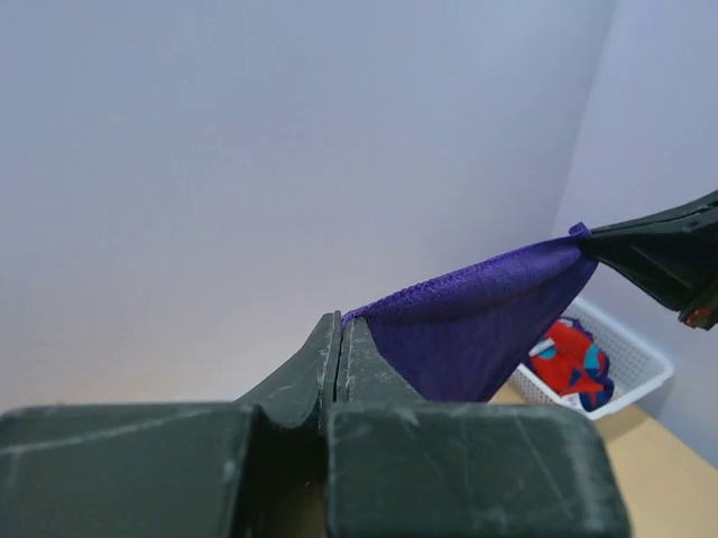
(1) Next: the white basket seen at (634, 356) or the point at (42, 257), which is closer to the camera? Return JSON.
Solution: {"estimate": "point at (42, 257)"}
(2) the point at (157, 84) vs the red-and-teal towel seen at (571, 364), which is further away
Return JSON.
Solution: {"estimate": "red-and-teal towel seen at (571, 364)"}
(3) The point at (415, 265): how much farther than the point at (172, 433)? Give it in inches. Return JSON.
Solution: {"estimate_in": 32.7}
(4) Is the point at (126, 238) nearer the camera than the point at (573, 331), or is it the reverse? Return JSON.
Solution: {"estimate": "point at (126, 238)"}
(5) How far away from the viewer does the point at (664, 478) sit? Give it in inches. Return JSON.
Solution: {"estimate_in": 29.5}
